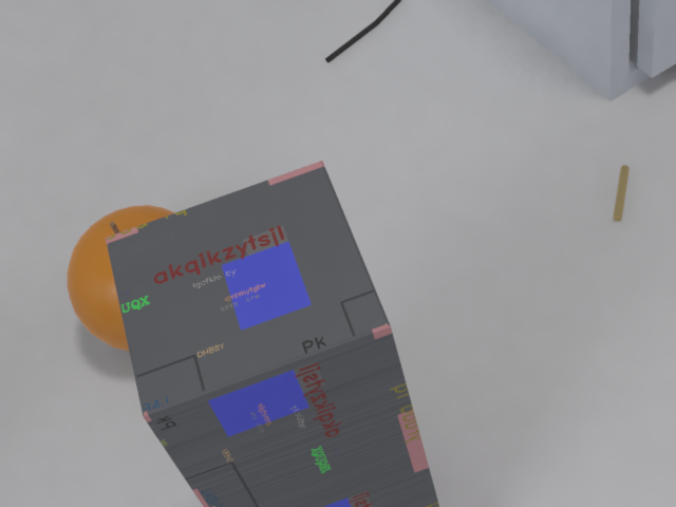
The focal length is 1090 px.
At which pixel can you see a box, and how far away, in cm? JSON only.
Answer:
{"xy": [269, 352], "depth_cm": 31.1}

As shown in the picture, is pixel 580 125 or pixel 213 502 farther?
pixel 580 125

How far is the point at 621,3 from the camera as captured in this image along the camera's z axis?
0.56 metres

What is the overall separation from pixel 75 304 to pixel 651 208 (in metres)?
0.29

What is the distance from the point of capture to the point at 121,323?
0.52m

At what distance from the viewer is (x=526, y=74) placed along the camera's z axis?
2.071ft

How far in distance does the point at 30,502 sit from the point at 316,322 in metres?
0.27

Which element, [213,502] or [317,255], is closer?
[317,255]

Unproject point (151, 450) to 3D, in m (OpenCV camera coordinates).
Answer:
(-0.090, 0.095, 0.526)

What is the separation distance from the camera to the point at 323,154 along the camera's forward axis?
0.62 meters

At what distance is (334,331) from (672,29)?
13.57 inches

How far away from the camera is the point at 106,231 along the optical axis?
0.53 meters

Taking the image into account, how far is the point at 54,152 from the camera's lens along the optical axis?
2.186 feet

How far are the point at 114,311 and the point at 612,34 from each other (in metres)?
0.29

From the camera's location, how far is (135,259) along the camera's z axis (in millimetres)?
342

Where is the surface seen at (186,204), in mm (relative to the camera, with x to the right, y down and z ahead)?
(-86, -28, 620)

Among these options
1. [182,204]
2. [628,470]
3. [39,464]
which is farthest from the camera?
[182,204]

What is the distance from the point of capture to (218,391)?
0.31m
